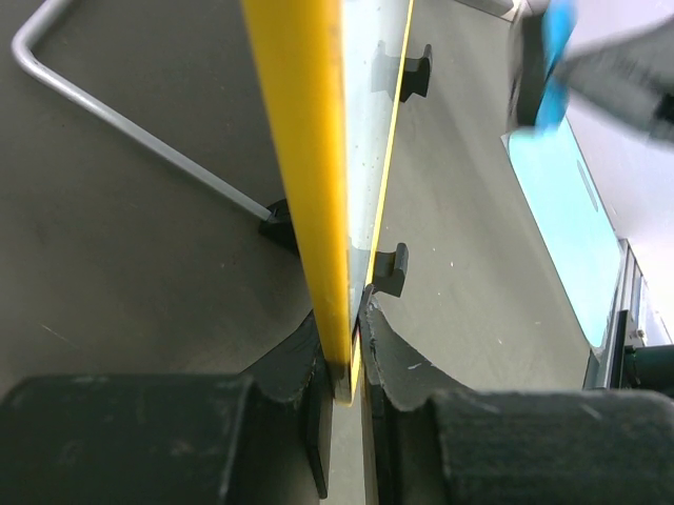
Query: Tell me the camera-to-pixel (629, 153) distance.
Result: Roughly 64.3 centimetres.
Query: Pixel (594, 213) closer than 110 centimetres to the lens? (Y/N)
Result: Y
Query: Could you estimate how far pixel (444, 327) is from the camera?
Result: Maybe 25.3 centimetres.
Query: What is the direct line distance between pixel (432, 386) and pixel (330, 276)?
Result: About 2.9 centimetres, straight-line.
